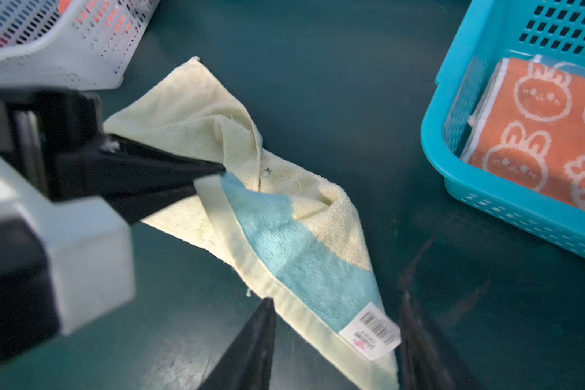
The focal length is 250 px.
Is the white basket located at column 37, row 46 more or less of a hazard to an arm working on the right side of the view than to one on the left?
Less

Suppose two grippers wait at opposite side edges of the image. Which one, left or right, has the longer reach to the white basket located at column 37, row 46?
Right

